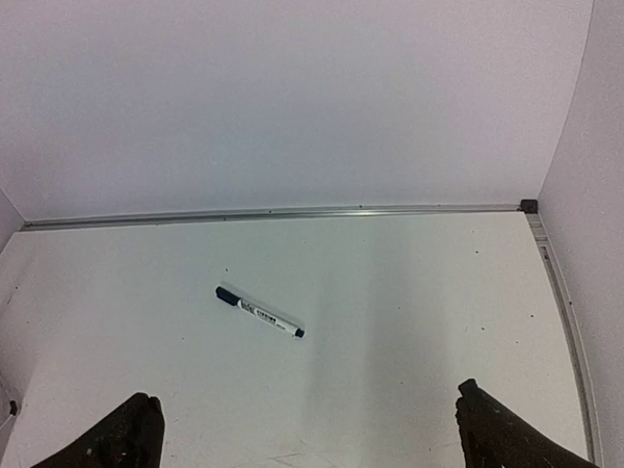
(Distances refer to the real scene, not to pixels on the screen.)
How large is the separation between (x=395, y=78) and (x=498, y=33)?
0.484ft

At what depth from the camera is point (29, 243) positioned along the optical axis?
0.645m

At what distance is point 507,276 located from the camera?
446 millimetres

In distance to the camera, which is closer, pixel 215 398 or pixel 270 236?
pixel 215 398

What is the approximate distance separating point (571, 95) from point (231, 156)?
1.705ft

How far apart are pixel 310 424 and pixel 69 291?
1.567 feet

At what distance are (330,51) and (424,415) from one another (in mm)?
438

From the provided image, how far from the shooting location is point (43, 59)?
0.405 metres

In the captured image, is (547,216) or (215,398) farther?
(547,216)

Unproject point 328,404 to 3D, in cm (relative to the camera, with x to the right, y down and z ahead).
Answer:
(1.9, 19.0, 37.1)

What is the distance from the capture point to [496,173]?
1.675 feet

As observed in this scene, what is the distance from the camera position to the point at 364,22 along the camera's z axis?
369mm

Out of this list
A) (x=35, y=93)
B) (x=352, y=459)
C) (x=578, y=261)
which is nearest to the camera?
(x=352, y=459)

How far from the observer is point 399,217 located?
545mm

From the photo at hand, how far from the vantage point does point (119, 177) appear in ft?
1.937

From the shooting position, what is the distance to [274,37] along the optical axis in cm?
39.4

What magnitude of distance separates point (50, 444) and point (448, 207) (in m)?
0.711

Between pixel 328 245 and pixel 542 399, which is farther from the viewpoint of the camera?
pixel 328 245

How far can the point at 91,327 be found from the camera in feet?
1.563

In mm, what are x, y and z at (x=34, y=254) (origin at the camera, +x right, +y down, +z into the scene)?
(-600, 43, 616)

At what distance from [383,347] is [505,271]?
208 mm

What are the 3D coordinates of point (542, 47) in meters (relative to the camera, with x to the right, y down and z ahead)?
(0.295, -0.238, 0.350)

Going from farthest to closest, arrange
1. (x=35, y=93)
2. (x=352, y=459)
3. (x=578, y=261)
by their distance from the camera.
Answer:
1. (x=35, y=93)
2. (x=578, y=261)
3. (x=352, y=459)
